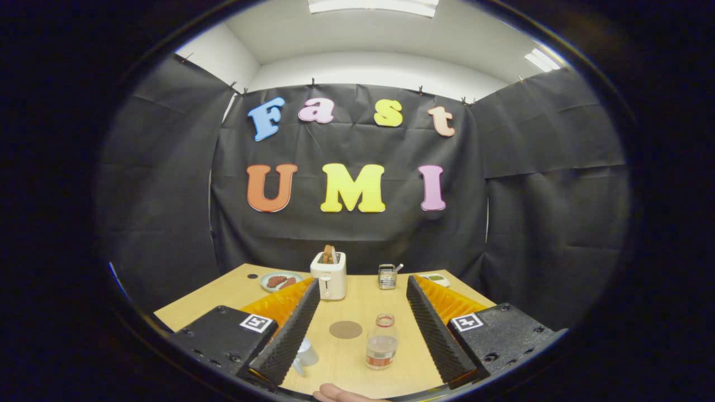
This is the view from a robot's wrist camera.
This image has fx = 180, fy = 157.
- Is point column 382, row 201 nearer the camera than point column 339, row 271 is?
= No
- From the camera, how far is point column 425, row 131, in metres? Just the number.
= 1.019
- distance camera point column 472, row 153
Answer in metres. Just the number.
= 1.033
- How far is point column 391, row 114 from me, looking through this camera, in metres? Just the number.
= 1.019
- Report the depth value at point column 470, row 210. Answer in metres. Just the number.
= 1.010
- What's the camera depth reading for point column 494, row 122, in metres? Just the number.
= 0.878
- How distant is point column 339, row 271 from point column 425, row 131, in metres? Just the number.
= 1.027
